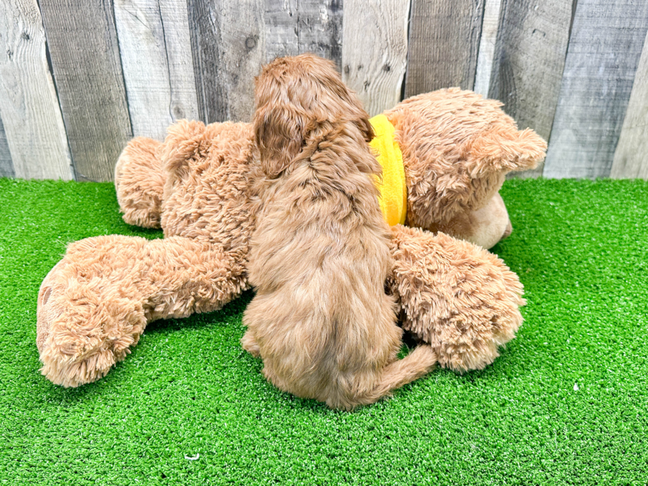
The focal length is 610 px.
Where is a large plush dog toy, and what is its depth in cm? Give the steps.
Position in the image: (223, 228)
Edges: (45, 280), (541, 157)
Span in the image = sqrt((541 - 45)^2 + (280 - 157)^2) = 511 px
True span ≈ 52.0 cm
Distance from the camera = focal length * true span / span in the image = 610 * 52.0 / 511 = 62.1 cm
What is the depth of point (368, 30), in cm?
72.1
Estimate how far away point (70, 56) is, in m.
0.739
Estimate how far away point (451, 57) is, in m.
0.746
